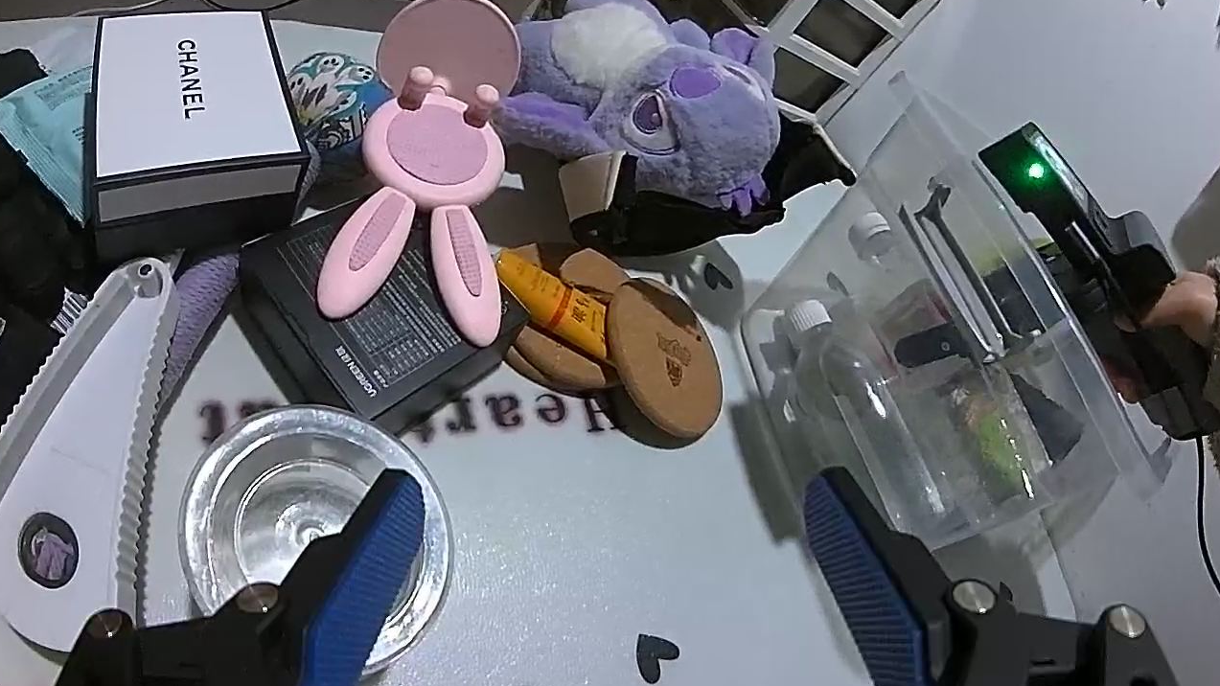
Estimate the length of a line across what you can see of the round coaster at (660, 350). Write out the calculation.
Physical size ~ 9.4 cm
Edges: (626, 284), (701, 434)
Size in pixels = sqrt((701 - 626)**2 + (434 - 284)**2) = 168 px
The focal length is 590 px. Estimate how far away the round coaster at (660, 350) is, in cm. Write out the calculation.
Distance from the camera = focal length * physical size / size in pixels = 590 * 9.4 / 168 = 33.0 cm
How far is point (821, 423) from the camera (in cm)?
35.0
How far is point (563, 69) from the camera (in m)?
0.374
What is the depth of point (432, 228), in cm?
25.7
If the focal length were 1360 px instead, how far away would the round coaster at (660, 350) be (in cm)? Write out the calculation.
Distance from the camera = focal length * physical size / size in pixels = 1360 * 9.4 / 168 = 76.1 cm
